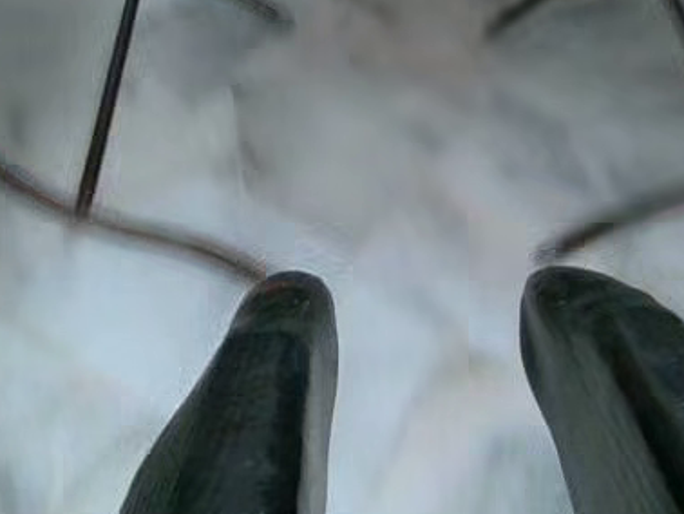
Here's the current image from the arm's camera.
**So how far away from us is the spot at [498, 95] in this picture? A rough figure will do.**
1.02 metres

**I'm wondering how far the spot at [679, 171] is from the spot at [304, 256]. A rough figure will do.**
0.50 metres

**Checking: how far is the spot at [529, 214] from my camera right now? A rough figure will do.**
0.91 metres

